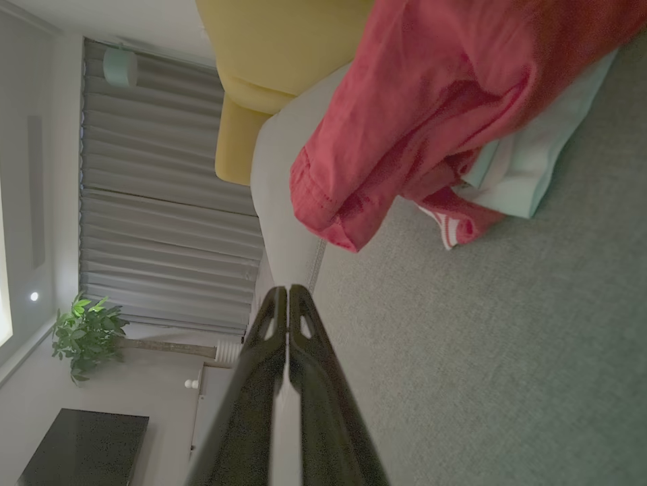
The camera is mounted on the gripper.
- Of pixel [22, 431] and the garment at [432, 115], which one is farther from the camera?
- Pixel [22, 431]
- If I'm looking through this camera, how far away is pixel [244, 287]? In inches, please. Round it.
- Approximately 153 in
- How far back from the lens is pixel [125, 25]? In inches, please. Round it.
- Approximately 86 in
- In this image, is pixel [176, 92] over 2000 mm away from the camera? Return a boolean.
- True
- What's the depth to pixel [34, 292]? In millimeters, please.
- Approximately 3057 mm
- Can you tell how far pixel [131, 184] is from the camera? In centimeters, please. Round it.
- Approximately 329 cm
